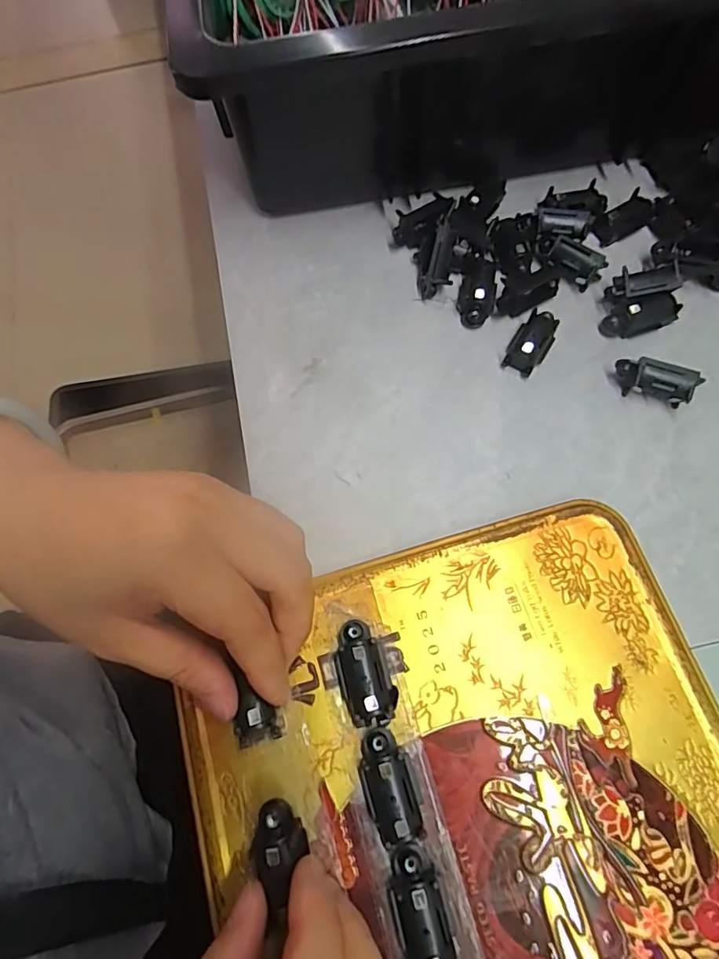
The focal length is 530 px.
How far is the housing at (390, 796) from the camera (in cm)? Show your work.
Edge pixels: (370, 730), (404, 841)
True span: about 4.0 cm
Apparent span = sqrt((404 - 370)^2 + (841 - 730)^2) = 116 px
Distance from the camera = focal length * true span / apparent span = 530 * 4.0 / 116 = 18.3 cm
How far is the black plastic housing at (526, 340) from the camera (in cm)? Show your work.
Edge pixels: (550, 312), (515, 371)
True span: about 3.3 cm
Apparent span = sqrt((550 - 515)^2 + (371 - 312)^2) = 69 px
Distance from the camera = focal length * true span / apparent span = 530 * 3.3 / 69 = 25.3 cm
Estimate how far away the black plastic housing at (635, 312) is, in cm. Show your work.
Edge pixels: (598, 324), (681, 308)
True span: about 4.2 cm
Apparent span = sqrt((681 - 598)^2 + (324 - 308)^2) = 85 px
Distance from the camera = focal length * true span / apparent span = 530 * 4.2 / 85 = 26.2 cm
